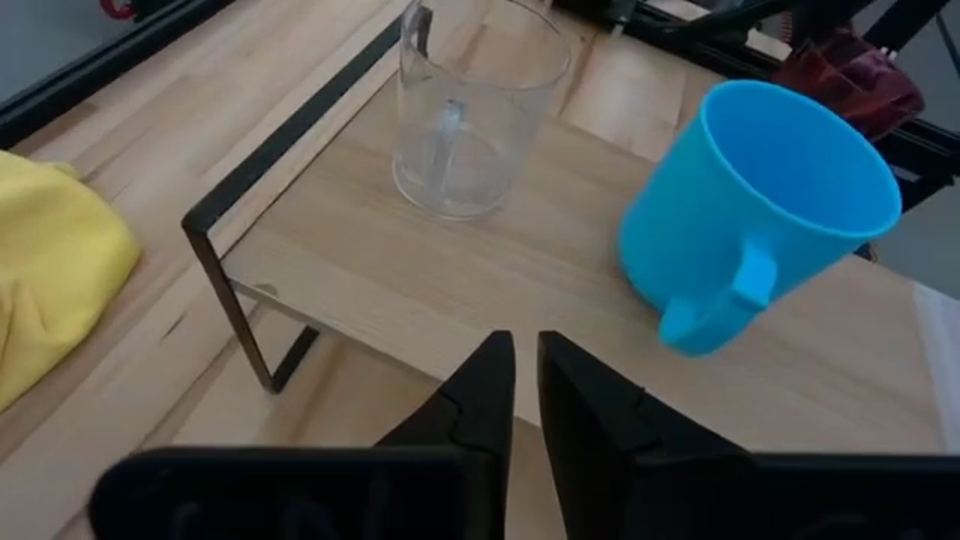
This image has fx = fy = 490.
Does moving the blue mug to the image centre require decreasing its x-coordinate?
yes
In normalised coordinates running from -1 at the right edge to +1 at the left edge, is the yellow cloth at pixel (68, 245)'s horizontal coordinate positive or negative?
positive
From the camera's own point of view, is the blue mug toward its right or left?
right
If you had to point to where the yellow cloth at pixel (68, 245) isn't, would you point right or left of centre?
right
